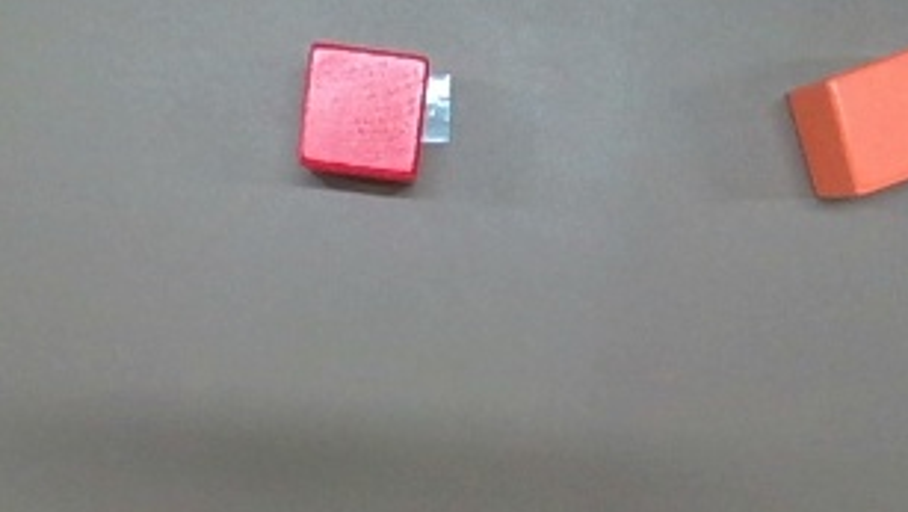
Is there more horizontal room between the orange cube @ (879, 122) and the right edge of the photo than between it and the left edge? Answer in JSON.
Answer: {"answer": "no"}
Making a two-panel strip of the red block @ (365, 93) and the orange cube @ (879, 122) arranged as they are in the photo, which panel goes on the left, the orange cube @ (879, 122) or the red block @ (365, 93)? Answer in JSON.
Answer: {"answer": "the red block"}
